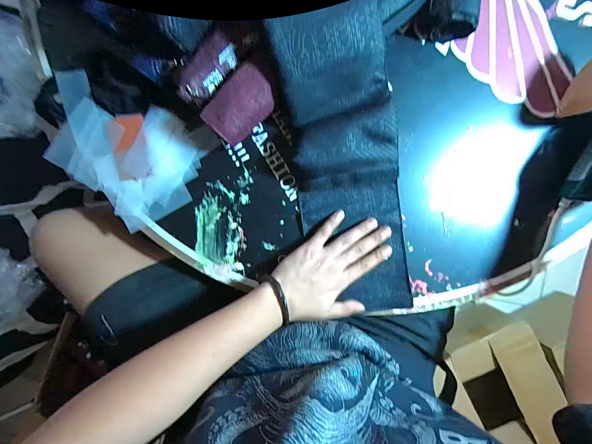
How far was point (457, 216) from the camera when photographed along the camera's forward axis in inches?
15.67

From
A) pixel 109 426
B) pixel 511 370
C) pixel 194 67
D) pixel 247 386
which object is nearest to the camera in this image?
pixel 109 426

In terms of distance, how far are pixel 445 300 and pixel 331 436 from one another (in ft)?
0.842

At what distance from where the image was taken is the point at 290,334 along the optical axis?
348 millimetres

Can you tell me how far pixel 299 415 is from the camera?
0.233 metres

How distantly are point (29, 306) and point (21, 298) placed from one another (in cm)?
3.4

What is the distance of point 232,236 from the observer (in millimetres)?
408

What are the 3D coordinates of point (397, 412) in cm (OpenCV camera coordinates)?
(10.6, 19.9, 29.3)

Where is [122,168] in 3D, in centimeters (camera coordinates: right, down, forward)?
(-24.8, -7.7, 39.9)

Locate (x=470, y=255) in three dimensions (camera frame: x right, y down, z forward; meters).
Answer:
(0.250, 0.049, 0.400)

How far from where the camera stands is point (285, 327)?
1.158 feet

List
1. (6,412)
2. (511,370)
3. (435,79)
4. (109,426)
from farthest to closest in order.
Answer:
(6,412) → (511,370) → (435,79) → (109,426)

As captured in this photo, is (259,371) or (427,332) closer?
(259,371)

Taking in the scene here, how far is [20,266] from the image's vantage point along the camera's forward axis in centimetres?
68.5

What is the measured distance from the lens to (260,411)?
267 mm

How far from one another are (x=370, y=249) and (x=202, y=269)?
0.243m

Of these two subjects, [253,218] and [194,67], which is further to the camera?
[253,218]

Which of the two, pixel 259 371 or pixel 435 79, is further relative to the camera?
pixel 435 79

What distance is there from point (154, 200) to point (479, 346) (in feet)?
2.796

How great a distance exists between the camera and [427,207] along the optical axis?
0.401 metres

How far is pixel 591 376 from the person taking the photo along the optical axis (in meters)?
0.278

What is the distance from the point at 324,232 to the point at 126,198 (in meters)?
0.290

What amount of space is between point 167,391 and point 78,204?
688 mm
